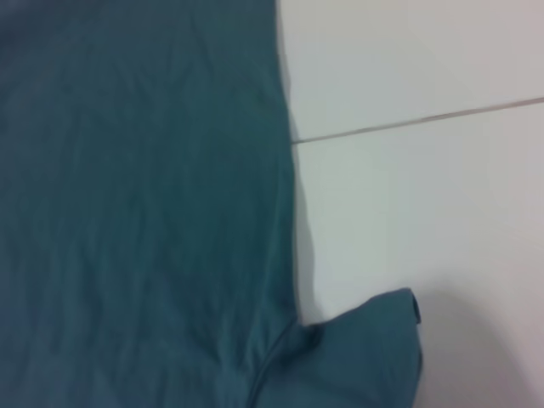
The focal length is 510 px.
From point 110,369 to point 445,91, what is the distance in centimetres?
27.4

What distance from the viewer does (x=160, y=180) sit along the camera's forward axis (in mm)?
356

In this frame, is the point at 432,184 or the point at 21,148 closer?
the point at 432,184

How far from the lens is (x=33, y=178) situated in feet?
1.254

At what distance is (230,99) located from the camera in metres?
0.383

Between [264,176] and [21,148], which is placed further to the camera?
[21,148]

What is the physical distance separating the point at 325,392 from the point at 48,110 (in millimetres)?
310

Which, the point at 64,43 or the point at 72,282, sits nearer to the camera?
the point at 72,282

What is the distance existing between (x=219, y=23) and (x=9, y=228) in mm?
228

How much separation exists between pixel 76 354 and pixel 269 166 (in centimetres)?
16.3

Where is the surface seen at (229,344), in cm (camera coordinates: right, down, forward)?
(-2.6, 7.6, 28.2)

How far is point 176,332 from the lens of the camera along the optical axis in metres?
0.294

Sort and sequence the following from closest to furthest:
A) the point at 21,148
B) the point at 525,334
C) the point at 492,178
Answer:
the point at 525,334 < the point at 492,178 < the point at 21,148

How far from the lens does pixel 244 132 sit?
14.31 inches

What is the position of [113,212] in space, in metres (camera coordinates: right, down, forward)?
(-0.111, 0.005, 0.350)

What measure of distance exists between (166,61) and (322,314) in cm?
24.9

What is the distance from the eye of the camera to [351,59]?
0.384 meters

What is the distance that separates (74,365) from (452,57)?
31.6 centimetres

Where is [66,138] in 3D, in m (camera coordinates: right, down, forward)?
(-0.161, -0.051, 0.397)

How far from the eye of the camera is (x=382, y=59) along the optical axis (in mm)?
377

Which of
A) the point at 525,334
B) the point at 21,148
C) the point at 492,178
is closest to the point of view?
the point at 525,334

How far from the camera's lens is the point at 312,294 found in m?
0.295

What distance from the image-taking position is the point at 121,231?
340mm
